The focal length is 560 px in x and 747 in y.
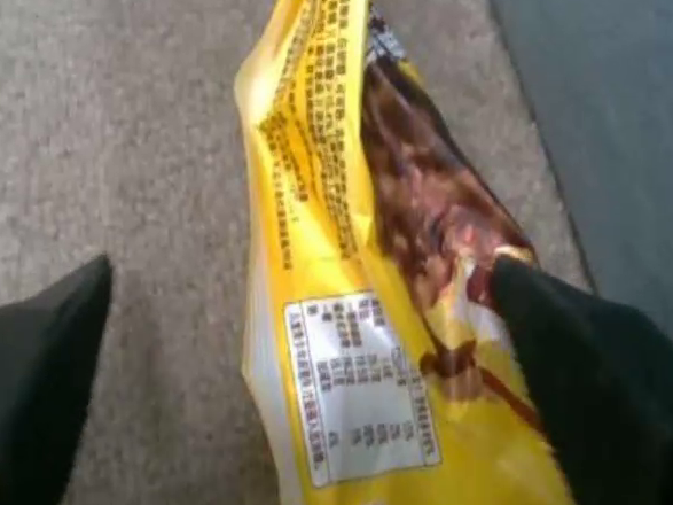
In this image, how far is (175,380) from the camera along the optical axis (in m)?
0.13

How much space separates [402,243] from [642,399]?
0.181 ft

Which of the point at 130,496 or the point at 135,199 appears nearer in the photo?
the point at 130,496

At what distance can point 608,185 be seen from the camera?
0.510 feet

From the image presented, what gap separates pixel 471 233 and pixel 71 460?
9.4 cm

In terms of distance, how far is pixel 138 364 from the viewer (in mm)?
125

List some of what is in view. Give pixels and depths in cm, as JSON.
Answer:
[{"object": "yellow snack wrapper", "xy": [357, 390], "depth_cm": 12.8}]

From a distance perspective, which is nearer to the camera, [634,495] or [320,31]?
[634,495]

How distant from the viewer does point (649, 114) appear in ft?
0.45

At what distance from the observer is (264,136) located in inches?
5.53

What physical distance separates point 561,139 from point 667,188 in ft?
0.12

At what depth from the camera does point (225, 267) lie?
139 millimetres

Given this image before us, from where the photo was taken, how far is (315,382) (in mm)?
126

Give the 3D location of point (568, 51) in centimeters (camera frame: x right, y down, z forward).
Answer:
(6.0, -4.0, 16.1)

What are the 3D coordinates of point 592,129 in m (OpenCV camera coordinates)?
(0.065, -0.024, 0.157)

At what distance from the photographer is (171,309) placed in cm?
13.1

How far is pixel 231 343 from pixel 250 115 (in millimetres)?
44

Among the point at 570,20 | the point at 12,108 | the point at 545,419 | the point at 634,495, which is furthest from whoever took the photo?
the point at 570,20
